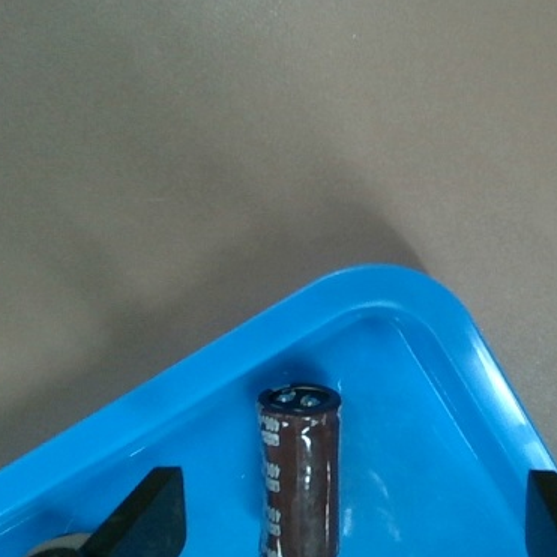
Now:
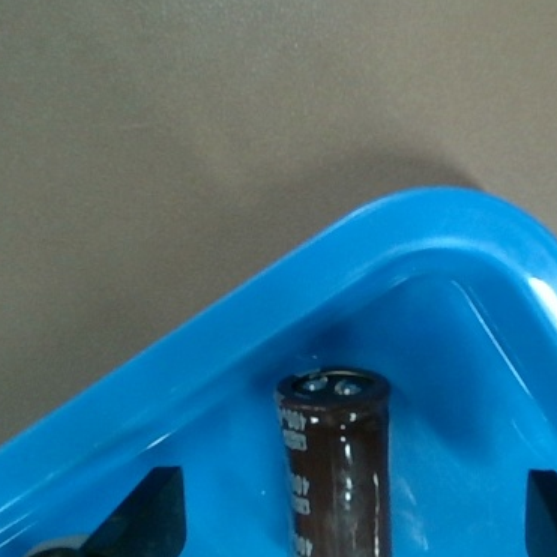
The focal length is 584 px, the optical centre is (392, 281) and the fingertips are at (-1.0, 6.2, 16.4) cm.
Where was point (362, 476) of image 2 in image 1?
[318, 465]
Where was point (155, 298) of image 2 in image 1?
[165, 329]
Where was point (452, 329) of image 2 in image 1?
[393, 359]
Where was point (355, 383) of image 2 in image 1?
[315, 397]
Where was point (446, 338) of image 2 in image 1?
[387, 365]
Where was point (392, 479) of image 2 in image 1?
[340, 467]
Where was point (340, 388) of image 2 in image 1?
[304, 400]
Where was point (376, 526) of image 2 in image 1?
[327, 501]
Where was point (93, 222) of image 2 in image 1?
[120, 269]
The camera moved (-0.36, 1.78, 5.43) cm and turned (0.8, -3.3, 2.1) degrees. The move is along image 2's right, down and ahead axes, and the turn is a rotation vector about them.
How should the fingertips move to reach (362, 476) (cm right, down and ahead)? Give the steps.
Match in image 1: (318, 465)
Lens distortion: small
Corrected for the turn = (318, 465) rotated by (-0.8, 3.3, -2.1) degrees = (359, 475)
Shift in x = 359 - 362 = -3 px, too small to triangulate
Estimated depth ≈ 14.0 cm
Right of the camera = (x - centre x) * depth / focal length = (362 - 392) * 14.0 / 584 = -0.7 cm
Down from the camera = (y - centre y) * depth / focal length = (476 - 281) * 14.0 / 584 = 4.7 cm
Offset = (right, down, depth) - fingertips = (-0.7, 4.7, 14.0) - (-1.0, 6.2, 16.4) = (0.3, -1.5, -2.4) cm
Between the fingers? maybe
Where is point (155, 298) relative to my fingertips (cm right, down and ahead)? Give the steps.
Match in image 1: (165, 329)
Lens distortion: small
Corrected for the turn = (165, 329) rotated by (-0.8, 3.3, -2.1) degrees = (205, 344)
Shift in x = 205 - 155 = 50 px
Pixels from centre = 205 - 392 = -187 px
Depth = (focal length * move right - pixels from centre * move ahead) / shift = (584 * (-0.36) - (-187) * 5.43) / 50 = (-210.24 - (-1015.41)) / 50 = 805.17 / 50 = 16.1 cm
Right of the camera = (x - centre x) * depth / focal length = (155 - 392) * 16.1 / 584 = -6.5 cm
Down from the camera = (y - centre y) * depth / focal length = (298 - 281) * 16.1 / 584 = 0.5 cm
Offset = (right, down, depth) - fingertips = (-6.5, 0.5, 16.1) - (-1.0, 6.2, 16.4) = (-5.5, -5.7, -0.3) cm
Between the fingers? no
